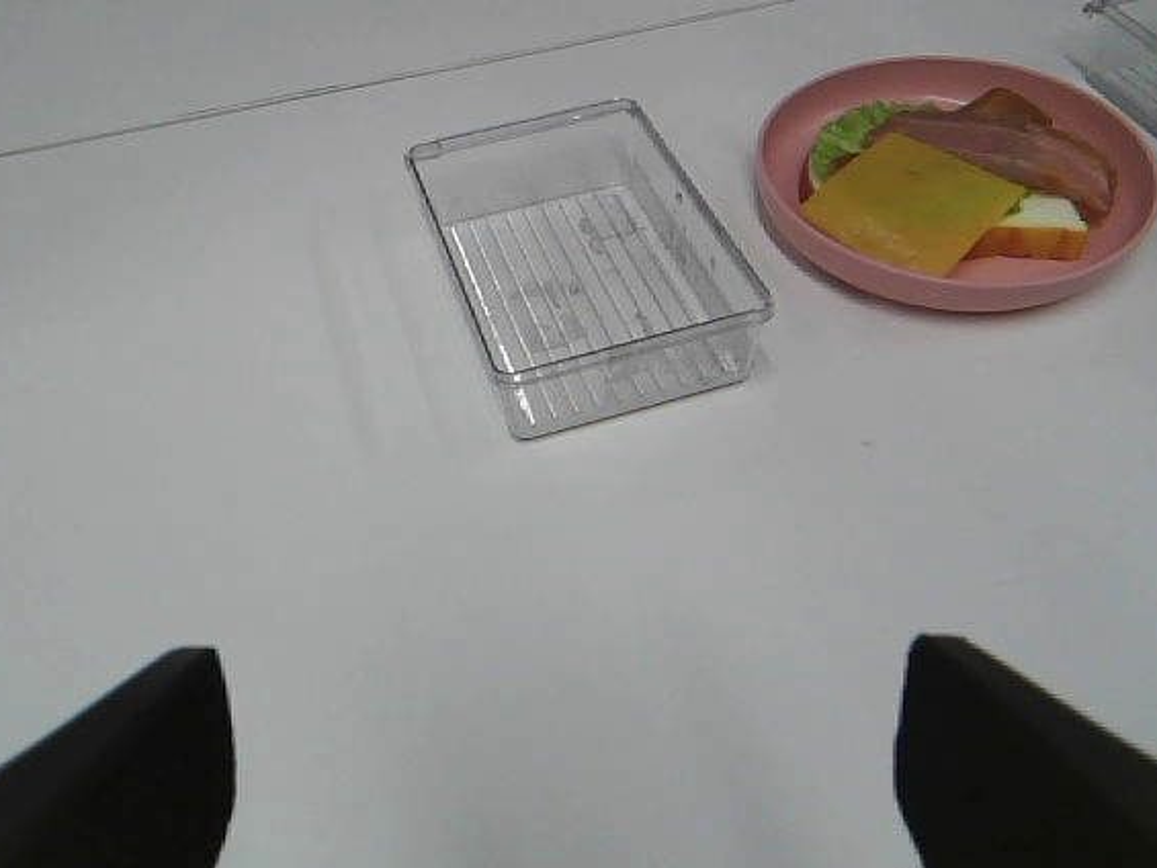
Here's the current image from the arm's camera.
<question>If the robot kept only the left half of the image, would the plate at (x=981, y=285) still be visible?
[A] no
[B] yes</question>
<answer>[A]</answer>
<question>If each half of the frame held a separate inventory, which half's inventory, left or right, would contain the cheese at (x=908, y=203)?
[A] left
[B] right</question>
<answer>[B]</answer>
